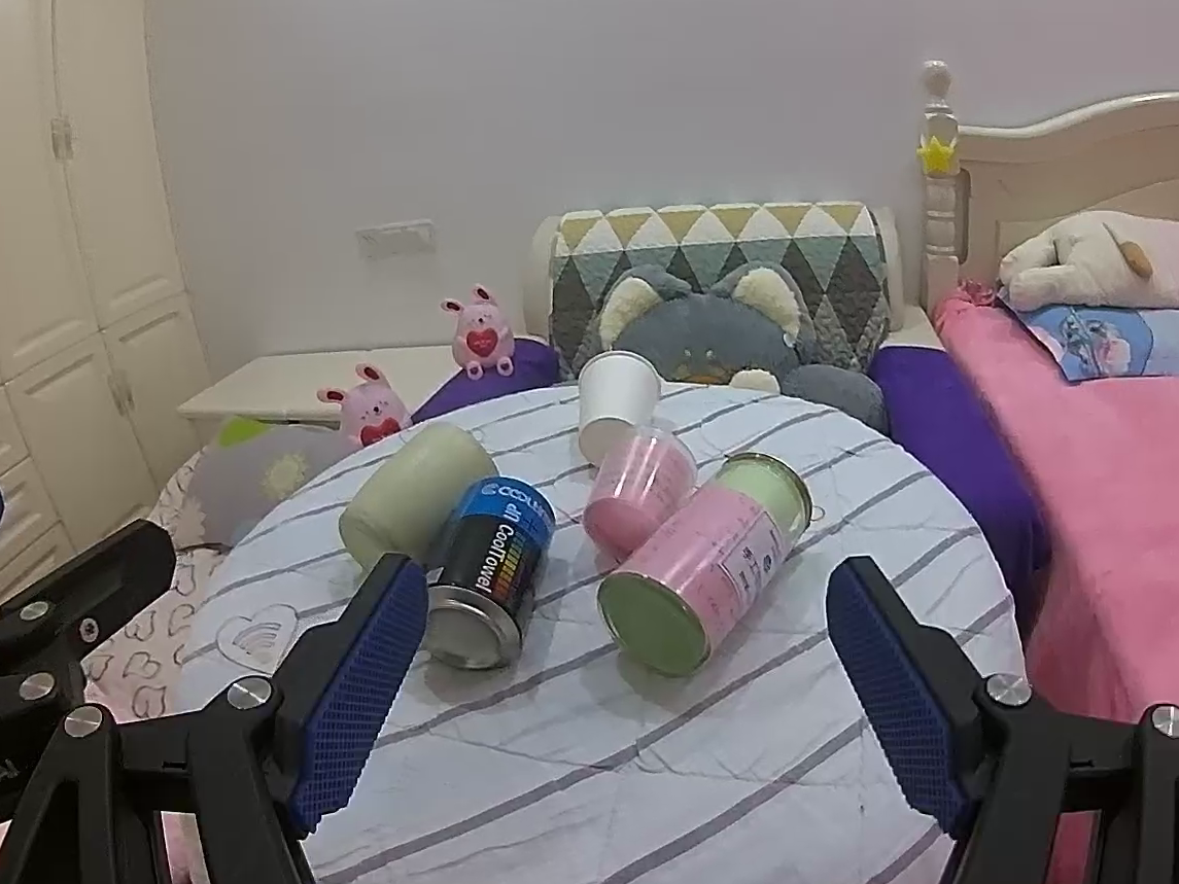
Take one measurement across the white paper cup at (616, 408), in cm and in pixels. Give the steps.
Actual size ≈ 6.1 cm
Opposite edges: (580, 408), (655, 408)
Size in pixels = 655 - 580 = 75 px
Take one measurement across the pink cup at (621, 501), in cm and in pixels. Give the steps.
Actual size ≈ 8.5 cm
Opposite edges: (589, 535), (680, 441)
Size in pixels = √((680 - 589)² + (535 - 441)²) = 131 px
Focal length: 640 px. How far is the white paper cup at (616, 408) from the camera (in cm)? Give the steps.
Depth = focal length × actual size / size in pixels = 640 × 6.1 / 75 = 52.1 cm
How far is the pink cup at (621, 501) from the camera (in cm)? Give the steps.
Depth = focal length × actual size / size in pixels = 640 × 8.5 / 131 = 41.5 cm
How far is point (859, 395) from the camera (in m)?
0.945
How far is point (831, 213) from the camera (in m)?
1.183
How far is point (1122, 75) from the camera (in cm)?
92.5
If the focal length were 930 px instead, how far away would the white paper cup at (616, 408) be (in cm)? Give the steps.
Depth = focal length × actual size / size in pixels = 930 × 6.1 / 75 = 75.6 cm
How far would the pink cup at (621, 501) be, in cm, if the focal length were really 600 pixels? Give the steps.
Depth = focal length × actual size / size in pixels = 600 × 8.5 / 131 = 38.9 cm
